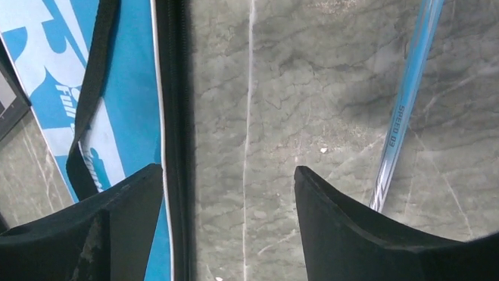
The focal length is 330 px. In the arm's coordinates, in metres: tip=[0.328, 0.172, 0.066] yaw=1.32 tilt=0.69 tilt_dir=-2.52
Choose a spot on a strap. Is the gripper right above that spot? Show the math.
Strap: at (81, 180)
Spot straight below the gripper: (282, 126)
Error right in the picture ≈ -0.193 m
Error up in the picture ≈ -0.095 m
Picture right, in the arm's axes = (cos(yaw), sin(yaw)) = (cos(1.32), sin(1.32)) = (0.248, 0.969)
Picture up, in the arm's axes = (-sin(yaw), cos(yaw)) = (-0.969, 0.248)
Move = error right · picture right + error up · picture up = -0.193 · (0.248, 0.969) + (-0.095) · (-0.969, 0.248) = (0.044, -0.211) m
Goal = tip + move = (0.328, 0.172) + (0.044, -0.211) = (0.372, -0.039) m
Distance to move = √(0.044² + (-0.211)²) = 0.216 m
Lined up (within 0.02 m)? 0.216 ≥ 0.02, so no
